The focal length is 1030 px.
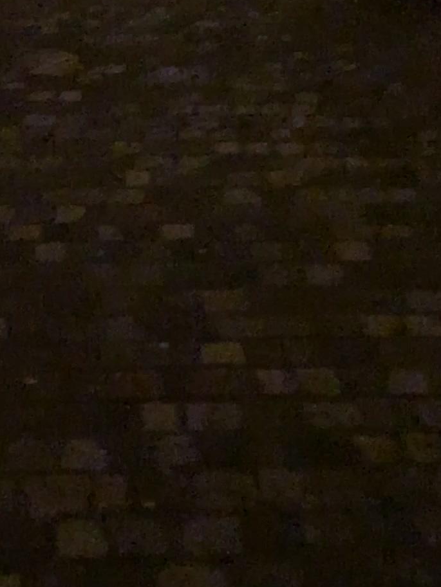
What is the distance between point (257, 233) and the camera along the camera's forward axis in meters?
2.54

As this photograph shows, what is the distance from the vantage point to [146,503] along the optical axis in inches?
68.6

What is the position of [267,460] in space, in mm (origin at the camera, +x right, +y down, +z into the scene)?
(82, 293, 1852)

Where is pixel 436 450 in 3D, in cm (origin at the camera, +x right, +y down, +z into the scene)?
(39, 28, 189)

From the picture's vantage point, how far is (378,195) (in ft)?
9.00

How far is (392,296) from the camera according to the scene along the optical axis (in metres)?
2.32

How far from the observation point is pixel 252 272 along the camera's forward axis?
239 centimetres

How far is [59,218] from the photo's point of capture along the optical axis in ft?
8.41

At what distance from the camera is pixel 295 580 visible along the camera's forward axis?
162 centimetres

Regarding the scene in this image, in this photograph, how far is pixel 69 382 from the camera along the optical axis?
2.01 meters

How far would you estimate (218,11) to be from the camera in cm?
402

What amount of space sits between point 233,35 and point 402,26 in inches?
28.0

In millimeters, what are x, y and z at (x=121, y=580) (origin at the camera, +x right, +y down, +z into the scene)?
(-151, 437, 1609)
